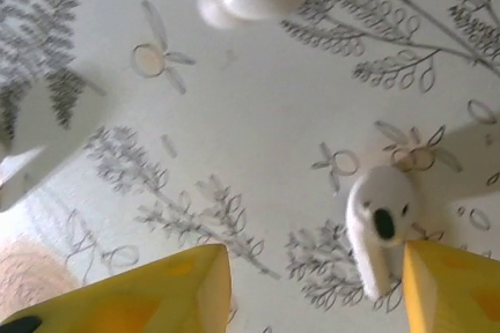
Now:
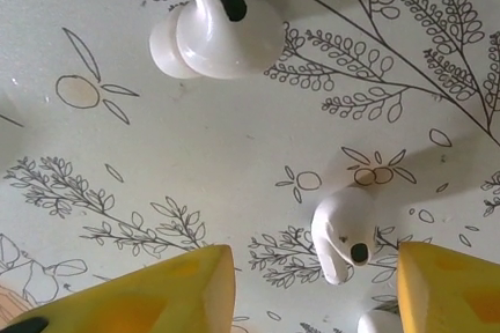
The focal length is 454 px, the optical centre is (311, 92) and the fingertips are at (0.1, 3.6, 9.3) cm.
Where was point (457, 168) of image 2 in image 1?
out of view
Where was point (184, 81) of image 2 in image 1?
[230, 47]
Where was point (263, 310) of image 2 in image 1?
out of view
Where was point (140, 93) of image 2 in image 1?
[195, 60]
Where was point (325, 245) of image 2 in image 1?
[360, 238]
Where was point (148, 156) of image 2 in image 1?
[198, 128]
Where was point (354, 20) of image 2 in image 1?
out of view
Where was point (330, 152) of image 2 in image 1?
[365, 127]
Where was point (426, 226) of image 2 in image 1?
[481, 233]
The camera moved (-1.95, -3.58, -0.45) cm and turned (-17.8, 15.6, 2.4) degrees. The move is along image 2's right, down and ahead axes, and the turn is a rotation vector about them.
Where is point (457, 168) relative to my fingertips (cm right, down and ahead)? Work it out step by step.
Match in image 1: out of view, so can't triangulate
Depth ≈ 10.2 cm
Right of the camera = (x - centre x) * depth / focal length = (457 - 311) * 10.2 / 454 = 3.3 cm
Down from the camera = (y - centre y) * depth / focal length = (168 - 92) * 10.2 / 454 = 1.7 cm
Offset = (right, down, depth) - fingertips = (3.3, 1.7, 10.2) - (0.1, 3.6, 9.3) = (3.2, -1.9, 0.9) cm
Between the fingers? no
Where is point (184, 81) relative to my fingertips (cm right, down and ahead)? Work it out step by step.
Match in image 1: (230, 47)
Lens distortion: small
With the camera's turn undone = (230, 47) rotated by (17.8, -15.6, -2.4) degrees = (72, -111)
Parallax in y = -111 - 81 = -192 px
Pixels from centre = -111 - 92 = -203 px
Depth = (focal length * move down - pixels from centre * move ahead) / parallax = (454 * (-3.58) - (-203) * (-0.45)) / (-192) = (-1625.32 - 91.35) / (-192) = -1716.67 / (-192) = 8.9 cm
Right of the camera = (x - centre x) * depth / focal length = (184 - 311) * 8.9 / 454 = -2.5 cm
Down from the camera = (y - centre y) * depth / focal length = (81 - 92) * 8.9 / 454 = -0.2 cm
Offset = (right, down, depth) - fingertips = (-2.5, -0.2, 8.9) - (0.1, 3.6, 9.3) = (-2.6, -3.8, -0.4) cm
Between the fingers? no
